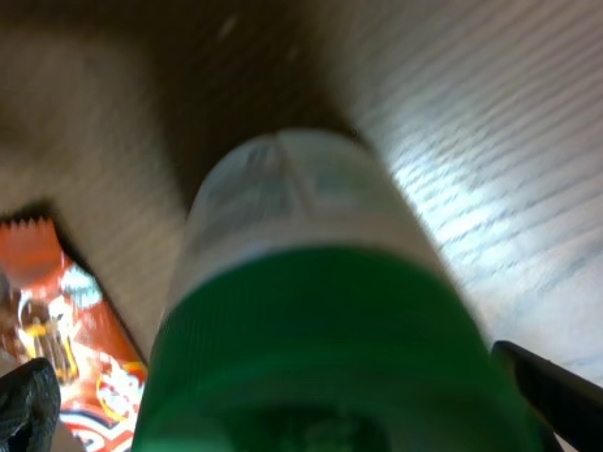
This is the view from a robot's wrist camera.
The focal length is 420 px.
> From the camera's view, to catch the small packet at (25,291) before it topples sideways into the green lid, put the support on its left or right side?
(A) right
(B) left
A
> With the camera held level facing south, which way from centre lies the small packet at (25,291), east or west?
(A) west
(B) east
B
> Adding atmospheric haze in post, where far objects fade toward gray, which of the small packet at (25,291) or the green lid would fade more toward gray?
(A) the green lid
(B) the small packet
B
